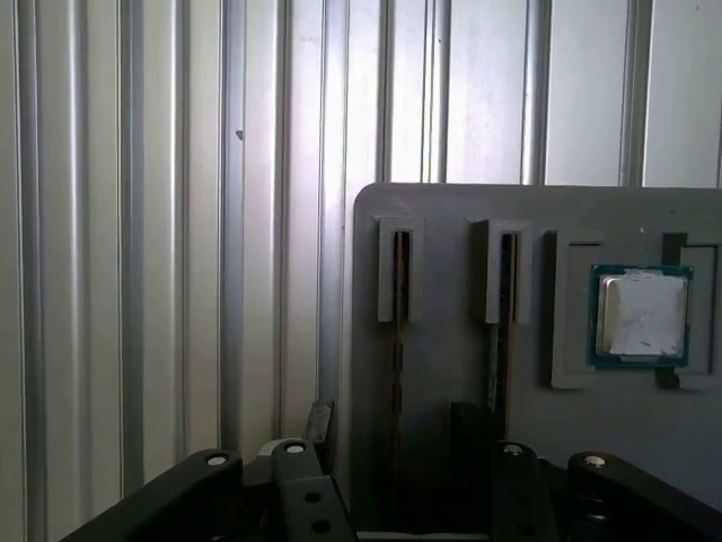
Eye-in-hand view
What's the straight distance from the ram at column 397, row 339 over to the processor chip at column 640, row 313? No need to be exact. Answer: 87 millimetres
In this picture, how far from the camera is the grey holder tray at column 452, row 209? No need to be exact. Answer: 166 millimetres
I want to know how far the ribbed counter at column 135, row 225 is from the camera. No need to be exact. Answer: 175 millimetres
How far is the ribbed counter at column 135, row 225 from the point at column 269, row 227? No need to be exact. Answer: 53 millimetres
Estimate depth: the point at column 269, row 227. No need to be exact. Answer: 175 millimetres
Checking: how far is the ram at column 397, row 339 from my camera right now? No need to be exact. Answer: 166 millimetres
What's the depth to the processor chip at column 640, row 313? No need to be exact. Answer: 158 millimetres
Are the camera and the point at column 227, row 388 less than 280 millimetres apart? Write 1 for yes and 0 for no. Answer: 1
